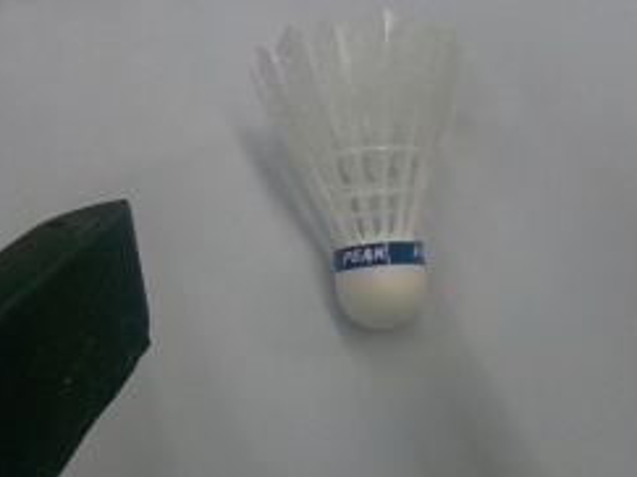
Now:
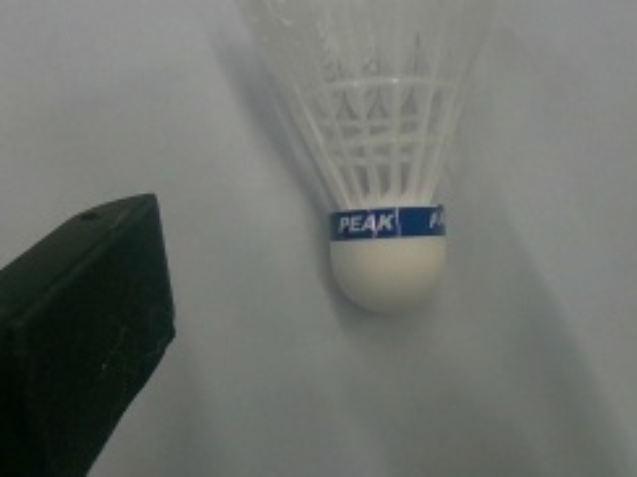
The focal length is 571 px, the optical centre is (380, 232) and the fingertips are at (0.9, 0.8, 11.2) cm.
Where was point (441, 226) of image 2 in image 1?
[422, 257]
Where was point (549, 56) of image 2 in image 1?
[499, 132]
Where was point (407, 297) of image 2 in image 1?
[398, 313]
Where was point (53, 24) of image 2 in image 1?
[105, 116]
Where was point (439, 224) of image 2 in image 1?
[420, 255]
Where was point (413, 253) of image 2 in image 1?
[400, 277]
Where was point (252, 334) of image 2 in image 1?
[271, 354]
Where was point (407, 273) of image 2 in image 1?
[397, 294]
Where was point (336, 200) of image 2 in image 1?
[338, 243]
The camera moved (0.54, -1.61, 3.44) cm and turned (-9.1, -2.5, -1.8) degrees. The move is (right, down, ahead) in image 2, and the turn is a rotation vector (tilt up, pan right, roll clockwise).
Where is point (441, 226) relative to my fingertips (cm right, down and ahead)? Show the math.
Same point in image 1: (422, 257)
Lens distortion: small
Corrected for the turn = (422, 257) rotated by (9.1, 2.5, 1.8) degrees = (448, 168)
Disparity in y = 168 - 226 = -58 px
Pixels from centre = 168 - 232 = -64 px
Depth = (focal length * move down - pixels from centre * move ahead) / disparity = (571 * (-1.61) - (-64) * 3.44) / (-58) = (-919.31 - (-220.16)) / (-58) = -699.15 / (-58) = 12.1 cm
Right of the camera = (x - centre x) * depth / focal length = (441 - 380) * 12.1 / 571 = 1.3 cm
Down from the camera = (y - centre y) * depth / focal length = (226 - 232) * 12.1 / 571 = -0.1 cm
From the fingertips = (right, down, depth) - fingertips = (1.3, -0.1, 12.1) - (0.9, 0.8, 11.2) = (0.4, -0.9, 0.9) cm
Between the fingers? maybe
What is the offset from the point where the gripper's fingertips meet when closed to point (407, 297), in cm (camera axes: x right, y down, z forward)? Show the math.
Same point in image 1: (398, 313)
Lens distortion: small
Corrected for the turn = (398, 313) rotated by (9.1, 2.5, 1.8) degrees = (422, 223)
Disparity in y = 223 - 297 = -74 px
Pixels from centre = 223 - 232 = -9 px
Depth = (focal length * move down - pixels from centre * move ahead) / disparity = (571 * (-1.61) - (-9) * 3.44) / (-74) = (-919.31 - (-30.96)) / (-74) = -888.35 / (-74) = 12.0 cm
Right of the camera = (x - centre x) * depth / focal length = (407 - 380) * 12.0 / 571 = 0.6 cm
Down from the camera = (y - centre y) * depth / focal length = (297 - 232) * 12.0 / 571 = 1.4 cm
From the fingertips = (right, down, depth) - fingertips = (0.6, 1.4, 12.0) - (0.9, 0.8, 11.2) = (-0.3, 0.6, 0.8) cm
Between the fingers? maybe
